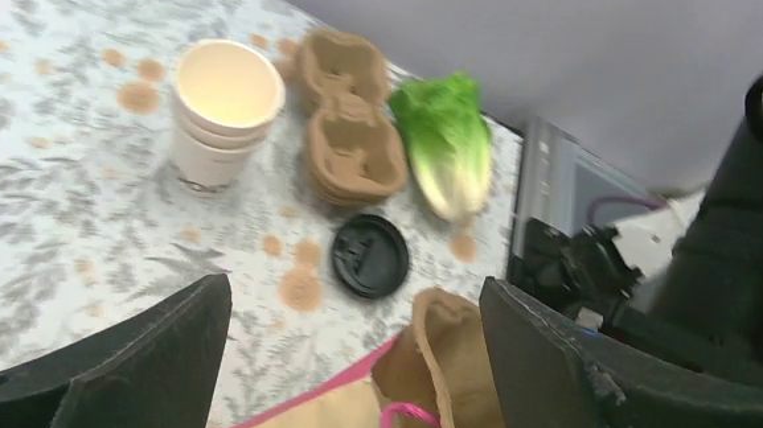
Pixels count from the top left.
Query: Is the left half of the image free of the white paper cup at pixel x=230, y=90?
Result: No
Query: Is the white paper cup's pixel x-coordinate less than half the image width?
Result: Yes
